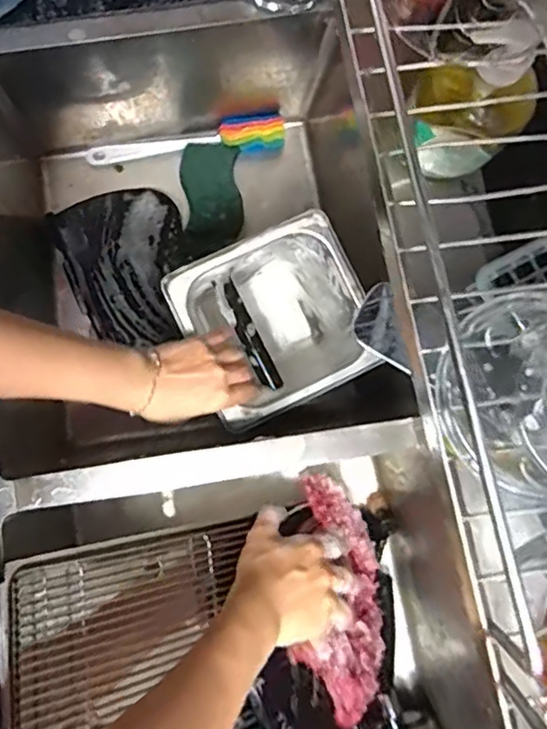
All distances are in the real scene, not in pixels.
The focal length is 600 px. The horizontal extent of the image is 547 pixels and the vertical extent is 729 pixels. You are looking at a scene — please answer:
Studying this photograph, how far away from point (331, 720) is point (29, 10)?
0.707m

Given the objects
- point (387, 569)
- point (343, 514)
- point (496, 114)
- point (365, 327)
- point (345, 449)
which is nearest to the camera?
point (365, 327)

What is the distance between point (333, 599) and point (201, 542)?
125 millimetres

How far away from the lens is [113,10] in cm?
49.2

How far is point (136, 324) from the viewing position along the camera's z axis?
69.8 centimetres

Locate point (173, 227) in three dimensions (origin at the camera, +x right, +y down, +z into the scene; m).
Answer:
(-0.127, -0.174, 0.709)

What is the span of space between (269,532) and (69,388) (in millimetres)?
248

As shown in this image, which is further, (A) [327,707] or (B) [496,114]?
(A) [327,707]

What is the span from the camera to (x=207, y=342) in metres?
0.552

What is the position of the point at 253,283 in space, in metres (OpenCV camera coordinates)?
(-0.028, -0.105, 0.722)

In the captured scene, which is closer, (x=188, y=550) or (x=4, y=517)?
(x=4, y=517)

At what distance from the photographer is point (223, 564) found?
1.923ft

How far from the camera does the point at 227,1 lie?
19.67 inches

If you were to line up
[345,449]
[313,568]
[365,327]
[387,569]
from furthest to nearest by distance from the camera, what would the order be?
[387,569] → [313,568] → [345,449] → [365,327]

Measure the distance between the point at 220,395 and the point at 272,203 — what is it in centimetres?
30.9

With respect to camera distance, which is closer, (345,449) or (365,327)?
(365,327)

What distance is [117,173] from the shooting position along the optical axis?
708mm

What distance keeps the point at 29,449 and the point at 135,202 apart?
0.328m

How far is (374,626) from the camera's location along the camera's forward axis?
2.158 feet

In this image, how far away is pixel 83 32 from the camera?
487mm

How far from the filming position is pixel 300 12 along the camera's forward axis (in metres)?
0.509

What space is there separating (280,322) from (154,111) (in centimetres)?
29.4

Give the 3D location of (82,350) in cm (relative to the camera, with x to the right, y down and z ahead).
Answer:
(-14.4, -1.4, 43.3)
